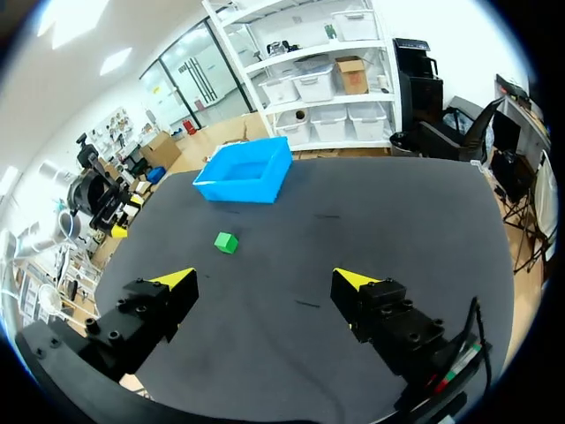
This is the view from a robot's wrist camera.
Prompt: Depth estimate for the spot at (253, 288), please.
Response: about 29.3 cm

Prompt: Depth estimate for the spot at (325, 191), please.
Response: about 37.6 cm

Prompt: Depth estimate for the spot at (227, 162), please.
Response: about 56.2 cm

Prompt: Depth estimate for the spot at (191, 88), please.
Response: about 316.2 cm

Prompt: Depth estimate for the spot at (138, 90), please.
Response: about 317.4 cm

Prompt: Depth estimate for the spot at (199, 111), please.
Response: about 360.5 cm

